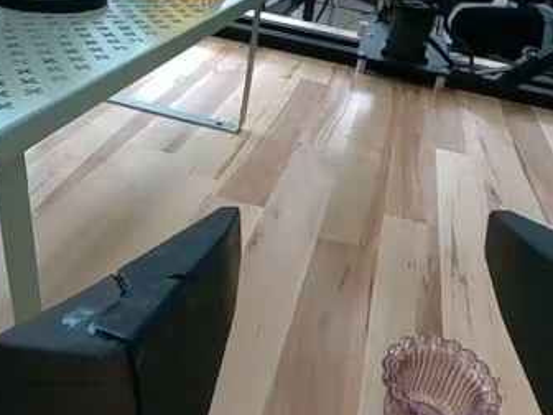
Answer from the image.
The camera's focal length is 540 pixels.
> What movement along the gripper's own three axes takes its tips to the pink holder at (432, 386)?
28 mm right / 85 mm down / 51 mm forward.
